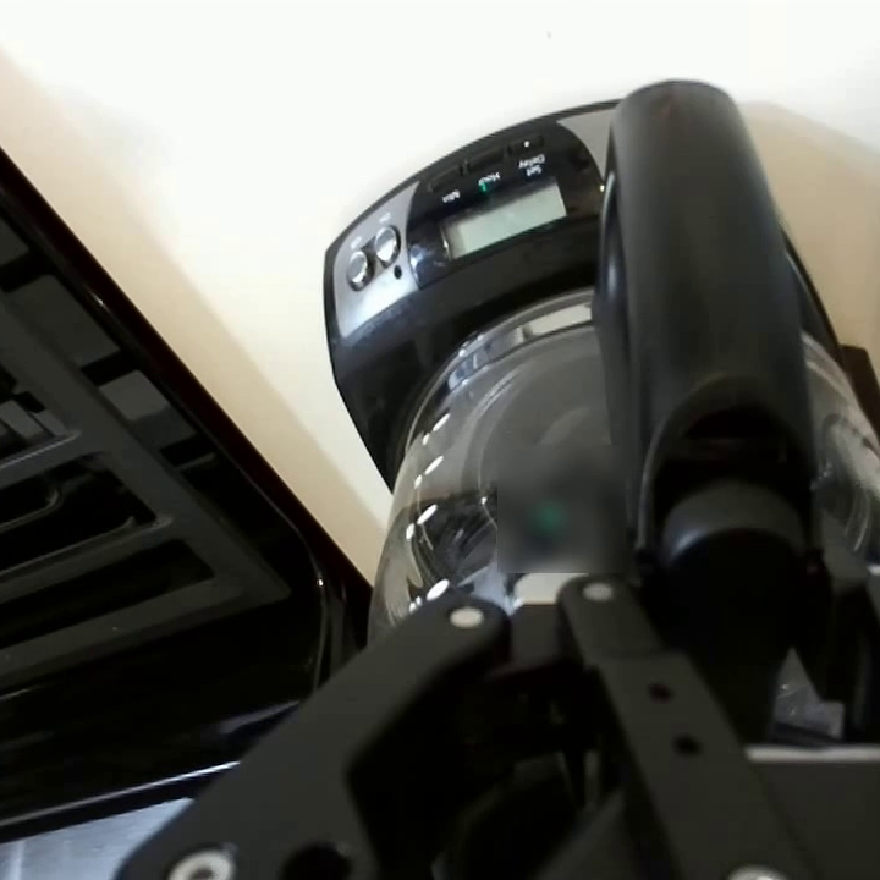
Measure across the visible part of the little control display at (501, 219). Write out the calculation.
Real size ≈ 3.6 cm
Edges: (446, 241), (561, 196)
Size in the image = √((561 − 446)² + (241 − 196)²) = 123 px
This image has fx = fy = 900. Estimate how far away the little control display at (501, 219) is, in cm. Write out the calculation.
Depth = focal length × real size / size in the image = 900 × 3.6 / 123 = 26.3 cm
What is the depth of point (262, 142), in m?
0.290
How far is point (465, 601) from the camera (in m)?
0.121
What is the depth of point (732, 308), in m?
0.139
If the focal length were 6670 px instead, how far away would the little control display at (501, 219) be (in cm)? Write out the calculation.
Depth = focal length × real size / size in the image = 6670 × 3.6 / 123 = 195.2 cm
